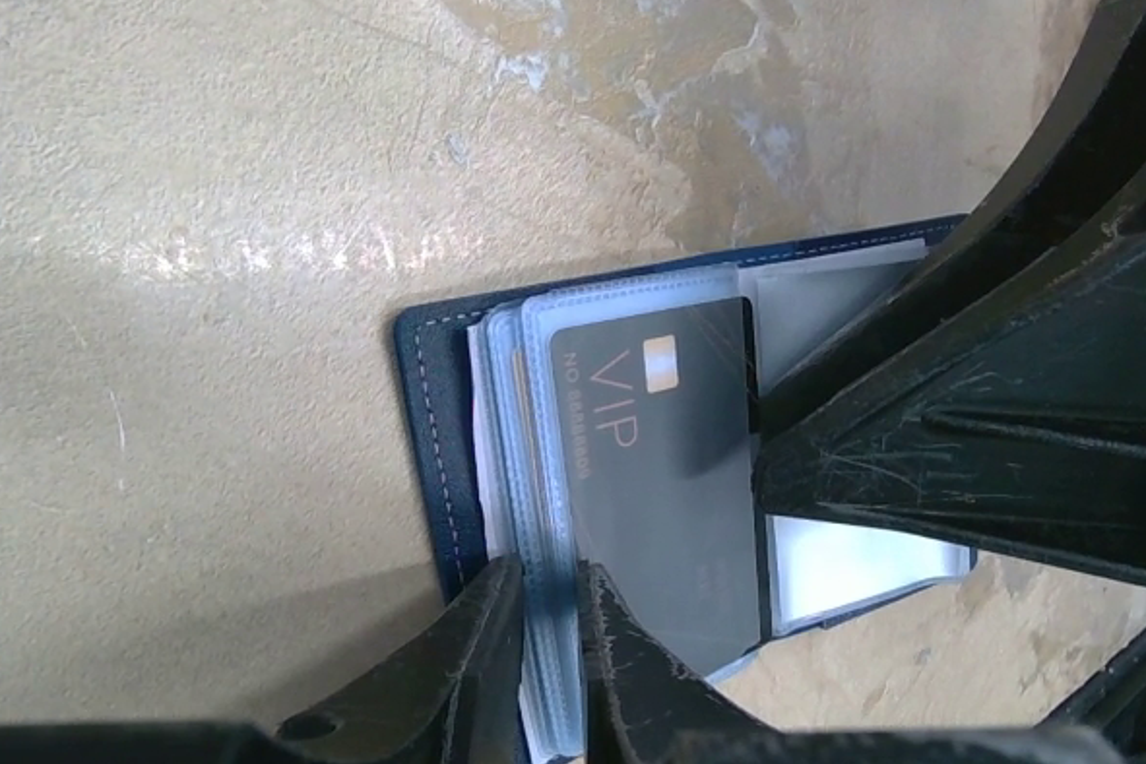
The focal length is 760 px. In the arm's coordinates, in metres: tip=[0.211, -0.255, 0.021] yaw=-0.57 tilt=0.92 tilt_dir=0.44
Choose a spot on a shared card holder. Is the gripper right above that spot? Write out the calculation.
Shared card holder: at (431, 330)
Going straight down, the gripper lands at: (546, 576)
Offset right in the image ≈ -0.021 m
Offset up in the image ≈ 0.047 m
Image right, in the arm's axes = (cos(yaw), sin(yaw)) = (cos(-0.57), sin(-0.57)) = (0.842, -0.540)
Image up, in the arm's axes = (-sin(yaw), cos(yaw)) = (0.540, 0.842)
Move = offset right × image right + offset up × image up = -0.021 × (0.842, -0.540) + 0.047 × (0.540, 0.842) = (0.008, 0.051) m
New position = tip + move = (0.211, -0.255) + (0.008, 0.051) = (0.219, -0.204) m
Length of the move = √(0.008² + 0.051²) = 0.052 m
Lined up (within 0.02 m)? 0.052 ≥ 0.02, so no
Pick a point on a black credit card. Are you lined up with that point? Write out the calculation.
Black credit card: at (656, 386)
Going straight down, the gripper lands at: (546, 576)
Offset right in the image ≈ 0.023 m
Offset up in the image ≈ 0.037 m
Image right, in the arm's axes = (cos(yaw), sin(yaw)) = (cos(-0.57), sin(-0.57)) = (0.842, -0.540)
Image up, in the arm's axes = (-sin(yaw), cos(yaw)) = (0.540, 0.842)
Move = offset right × image right + offset up × image up = 0.023 × (0.842, -0.540) + 0.037 × (0.540, 0.842) = (0.039, 0.019) m
New position = tip + move = (0.211, -0.255) + (0.039, 0.019) = (0.250, -0.236) m
Length of the move = √(0.039² + 0.019²) = 0.043 m
Lined up (within 0.02 m)? 0.043 ≥ 0.02, so no
